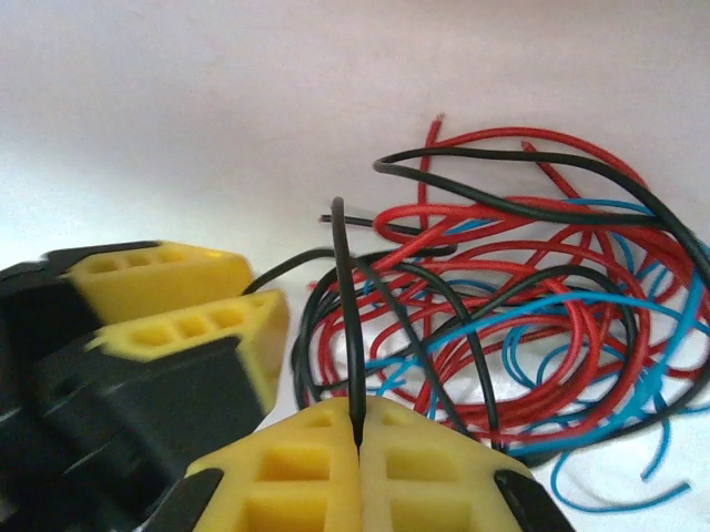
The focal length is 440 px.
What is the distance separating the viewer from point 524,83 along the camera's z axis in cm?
15.2

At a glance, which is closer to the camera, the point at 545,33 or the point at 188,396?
the point at 188,396

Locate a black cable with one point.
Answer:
[347, 298]

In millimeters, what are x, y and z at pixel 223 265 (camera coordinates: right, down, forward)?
(-52, 0, 175)

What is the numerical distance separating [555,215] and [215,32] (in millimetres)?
168

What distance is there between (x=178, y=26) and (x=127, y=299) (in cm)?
13.6

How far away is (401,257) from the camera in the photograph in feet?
0.504

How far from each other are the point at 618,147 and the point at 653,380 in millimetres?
77

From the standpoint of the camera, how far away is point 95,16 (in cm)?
22.4

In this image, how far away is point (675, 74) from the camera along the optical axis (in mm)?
134

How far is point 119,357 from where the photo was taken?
113 millimetres

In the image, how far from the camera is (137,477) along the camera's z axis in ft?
0.411

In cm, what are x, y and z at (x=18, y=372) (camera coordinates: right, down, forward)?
(-8.4, 2.7, 10.8)

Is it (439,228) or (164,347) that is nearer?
(164,347)

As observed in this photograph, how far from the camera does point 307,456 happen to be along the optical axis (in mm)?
72

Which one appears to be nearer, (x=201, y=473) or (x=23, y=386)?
(x=201, y=473)

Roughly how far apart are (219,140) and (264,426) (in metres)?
0.149

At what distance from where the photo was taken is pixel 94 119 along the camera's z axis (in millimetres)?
240
